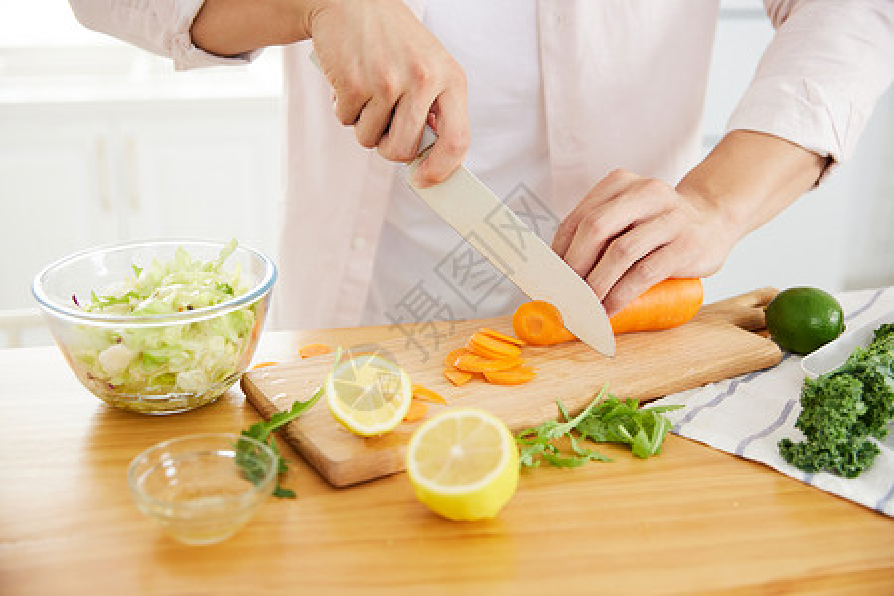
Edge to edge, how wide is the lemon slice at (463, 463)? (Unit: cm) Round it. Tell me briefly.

Around 7cm across.

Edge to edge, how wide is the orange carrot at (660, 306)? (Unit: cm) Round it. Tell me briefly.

4cm, roughly.

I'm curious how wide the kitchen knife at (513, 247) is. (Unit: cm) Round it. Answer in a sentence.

I'd say 4cm.

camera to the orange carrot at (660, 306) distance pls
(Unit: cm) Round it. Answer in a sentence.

The depth is 106cm.

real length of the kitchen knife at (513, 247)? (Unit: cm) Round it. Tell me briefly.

Somewhere around 32cm.

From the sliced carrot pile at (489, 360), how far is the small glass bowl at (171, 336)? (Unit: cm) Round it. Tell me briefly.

Looks like 25cm.

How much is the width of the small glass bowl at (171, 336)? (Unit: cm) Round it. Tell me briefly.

Maybe 15cm.

